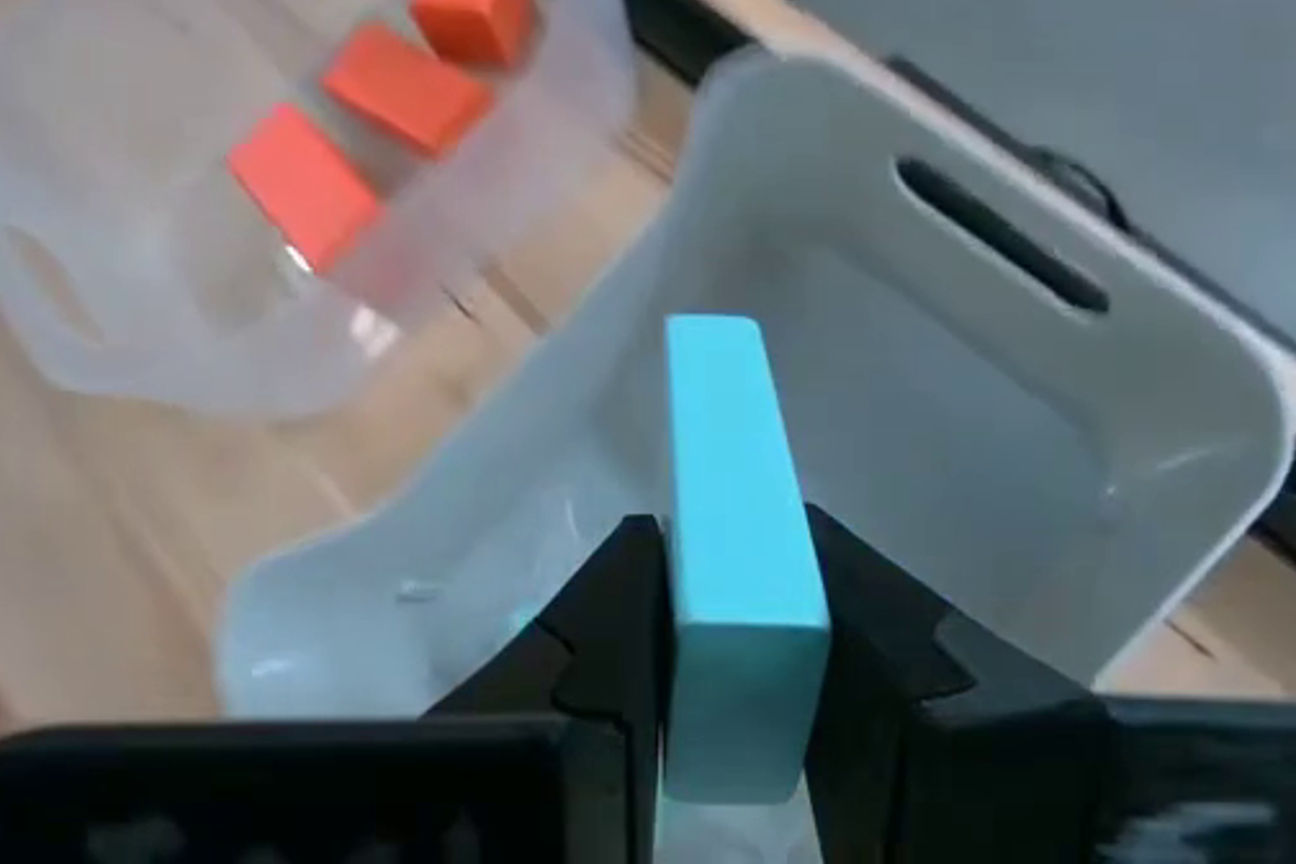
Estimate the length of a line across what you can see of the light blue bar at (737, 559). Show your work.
Real size ≈ 1.4 cm
Edges: (669, 559), (816, 559)
Size in pixels = 816 - 669 = 147 px
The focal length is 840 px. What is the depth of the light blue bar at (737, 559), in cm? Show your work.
Depth = focal length × real size / size in pixels = 840 × 1.4 / 147 = 8.0 cm
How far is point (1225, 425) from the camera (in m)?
0.17
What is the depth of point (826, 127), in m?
0.21
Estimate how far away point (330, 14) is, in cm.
34.2
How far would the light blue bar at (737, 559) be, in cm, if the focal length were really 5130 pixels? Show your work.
Depth = focal length × real size / size in pixels = 5130 × 1.4 / 147 = 48.9 cm
